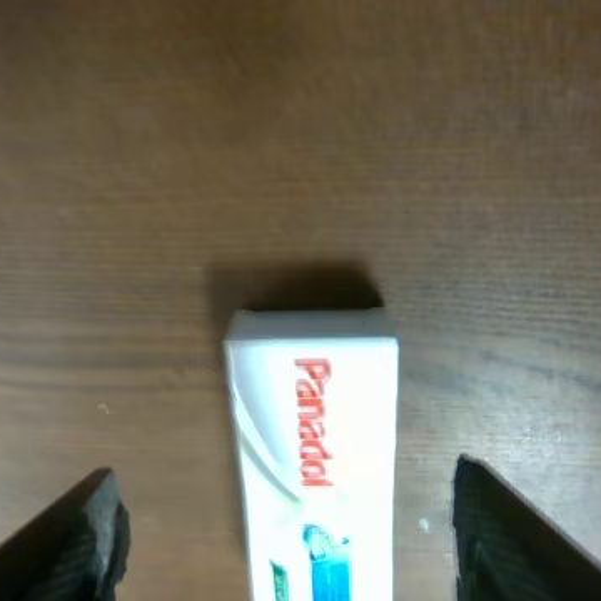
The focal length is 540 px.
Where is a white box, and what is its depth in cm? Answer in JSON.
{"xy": [311, 359], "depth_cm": 16.1}
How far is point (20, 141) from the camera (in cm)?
17.2
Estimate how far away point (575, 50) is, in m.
0.146
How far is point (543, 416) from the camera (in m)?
0.188
